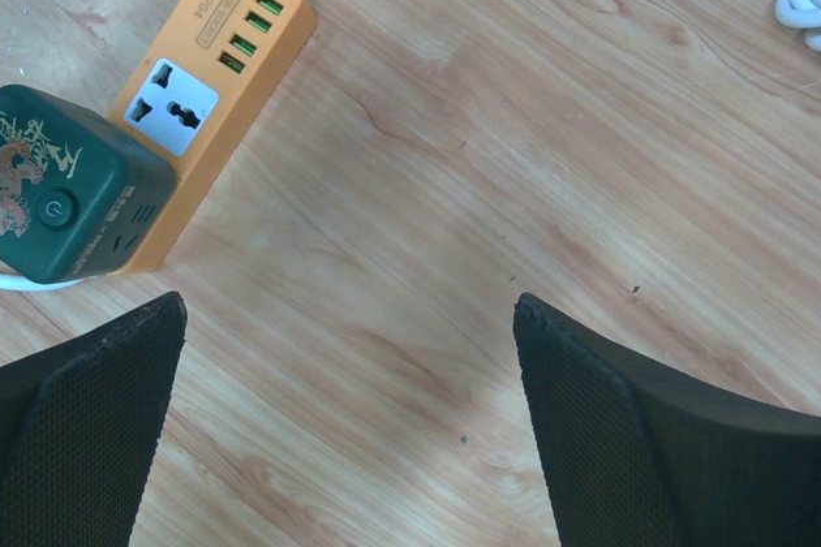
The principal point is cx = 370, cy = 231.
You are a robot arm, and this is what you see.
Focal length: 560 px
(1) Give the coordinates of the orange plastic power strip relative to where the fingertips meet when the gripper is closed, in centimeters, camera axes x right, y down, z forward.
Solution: -5.3, -11.2, 10.2
